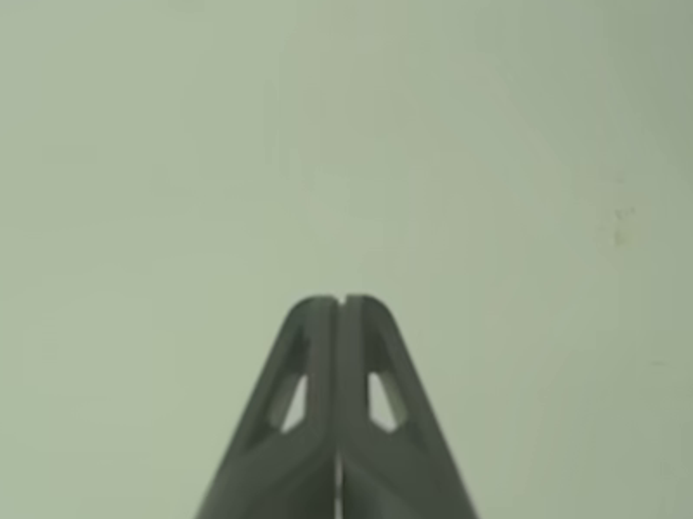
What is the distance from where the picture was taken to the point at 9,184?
0.579 m

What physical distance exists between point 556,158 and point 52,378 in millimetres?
410

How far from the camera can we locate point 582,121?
602 millimetres

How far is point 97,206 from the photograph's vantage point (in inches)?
23.30

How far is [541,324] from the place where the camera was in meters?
0.671

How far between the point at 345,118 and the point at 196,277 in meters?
0.160

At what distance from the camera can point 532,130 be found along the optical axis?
1.973 ft

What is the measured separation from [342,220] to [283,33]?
0.137 meters

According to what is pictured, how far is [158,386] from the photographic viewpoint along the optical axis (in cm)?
65.9

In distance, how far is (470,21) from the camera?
1.847 ft

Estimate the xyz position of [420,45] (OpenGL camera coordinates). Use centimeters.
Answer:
(4.9, 14.3, -56.7)

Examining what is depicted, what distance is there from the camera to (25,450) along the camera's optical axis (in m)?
0.669

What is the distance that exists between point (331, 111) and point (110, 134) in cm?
14.8

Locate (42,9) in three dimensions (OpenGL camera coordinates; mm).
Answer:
(-187, 155, -534)

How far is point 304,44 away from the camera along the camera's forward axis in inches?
22.01

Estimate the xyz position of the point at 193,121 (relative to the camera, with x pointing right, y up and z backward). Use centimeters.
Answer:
(-10.2, 9.3, -57.3)
